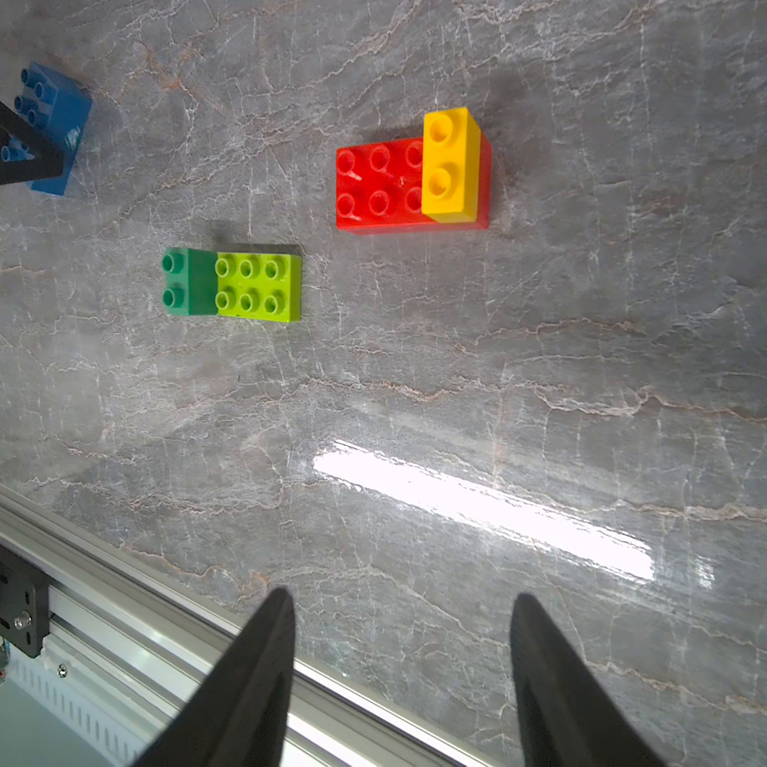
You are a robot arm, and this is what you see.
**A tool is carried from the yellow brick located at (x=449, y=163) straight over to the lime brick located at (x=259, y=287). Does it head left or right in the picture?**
Left.

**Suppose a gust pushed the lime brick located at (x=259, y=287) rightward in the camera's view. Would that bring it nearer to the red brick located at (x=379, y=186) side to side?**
Yes.

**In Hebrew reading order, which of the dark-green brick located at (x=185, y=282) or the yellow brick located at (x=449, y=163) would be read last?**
The dark-green brick.

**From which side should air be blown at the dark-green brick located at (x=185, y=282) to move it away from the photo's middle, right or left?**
Right.

